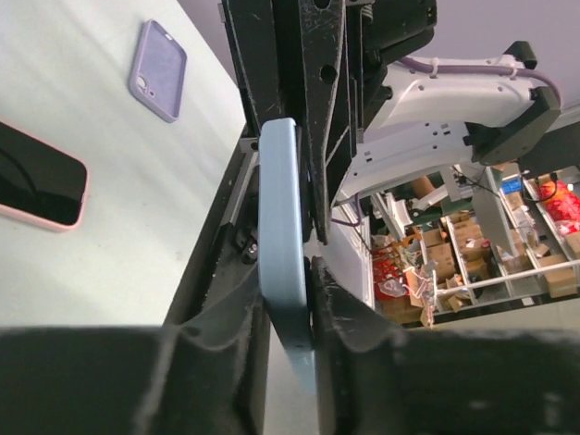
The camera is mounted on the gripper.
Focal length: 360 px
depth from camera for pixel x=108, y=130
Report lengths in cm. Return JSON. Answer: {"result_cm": 40.0}
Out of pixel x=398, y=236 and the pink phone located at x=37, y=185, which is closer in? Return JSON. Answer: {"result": "pink phone located at x=37, y=185"}
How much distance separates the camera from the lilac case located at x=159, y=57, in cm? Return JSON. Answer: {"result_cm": 51.4}
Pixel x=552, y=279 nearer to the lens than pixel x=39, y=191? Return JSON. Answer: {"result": false}
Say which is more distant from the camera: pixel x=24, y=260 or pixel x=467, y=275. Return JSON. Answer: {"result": "pixel x=467, y=275"}
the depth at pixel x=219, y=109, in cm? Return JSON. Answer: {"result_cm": 62.7}
